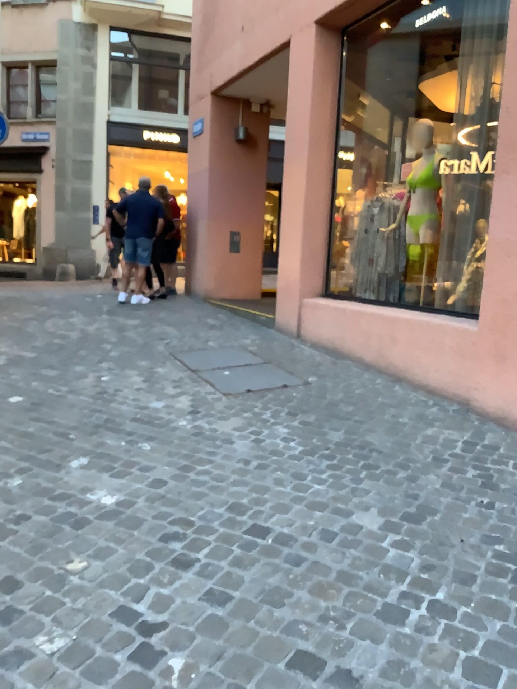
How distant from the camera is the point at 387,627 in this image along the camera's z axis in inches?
68.1

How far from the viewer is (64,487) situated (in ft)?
8.71

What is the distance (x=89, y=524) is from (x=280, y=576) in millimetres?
831

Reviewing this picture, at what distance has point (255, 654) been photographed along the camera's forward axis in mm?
1633

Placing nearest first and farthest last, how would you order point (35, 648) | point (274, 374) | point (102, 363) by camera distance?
point (35, 648) < point (274, 374) < point (102, 363)

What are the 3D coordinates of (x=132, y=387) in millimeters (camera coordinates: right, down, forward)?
(-918, 370, 4238)

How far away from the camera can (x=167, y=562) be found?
2.06 m

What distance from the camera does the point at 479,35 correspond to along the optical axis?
4254 millimetres

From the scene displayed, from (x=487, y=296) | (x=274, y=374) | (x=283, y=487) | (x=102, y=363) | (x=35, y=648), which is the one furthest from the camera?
(x=102, y=363)

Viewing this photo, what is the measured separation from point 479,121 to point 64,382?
366 cm

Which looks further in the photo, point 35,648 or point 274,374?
point 274,374

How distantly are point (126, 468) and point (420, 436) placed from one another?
5.37ft

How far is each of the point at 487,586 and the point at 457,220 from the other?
3387mm

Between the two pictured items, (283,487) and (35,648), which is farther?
(283,487)

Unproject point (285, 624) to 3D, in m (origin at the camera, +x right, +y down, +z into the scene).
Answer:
(0.08, 0.86, 1.74)

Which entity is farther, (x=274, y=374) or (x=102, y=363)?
(x=102, y=363)

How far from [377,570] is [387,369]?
108 inches

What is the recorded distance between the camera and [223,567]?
202cm

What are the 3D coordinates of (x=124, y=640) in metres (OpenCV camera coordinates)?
(-0.39, 0.89, 1.70)

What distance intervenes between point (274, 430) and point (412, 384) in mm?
1413

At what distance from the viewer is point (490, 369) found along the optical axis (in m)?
3.56

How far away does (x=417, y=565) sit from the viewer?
2039 millimetres

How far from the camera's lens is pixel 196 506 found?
97.1 inches
